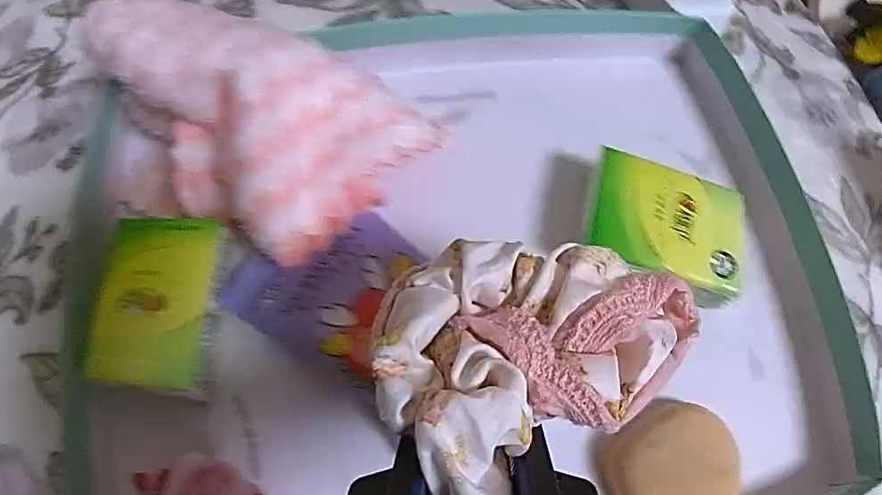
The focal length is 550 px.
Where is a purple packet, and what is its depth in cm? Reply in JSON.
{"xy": [315, 308], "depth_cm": 17.8}
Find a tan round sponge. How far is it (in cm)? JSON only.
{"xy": [669, 473], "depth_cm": 16.8}
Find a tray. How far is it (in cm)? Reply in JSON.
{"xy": [532, 93], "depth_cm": 24.0}
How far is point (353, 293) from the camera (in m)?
0.181
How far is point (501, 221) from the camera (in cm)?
21.4
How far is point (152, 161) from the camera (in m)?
0.210
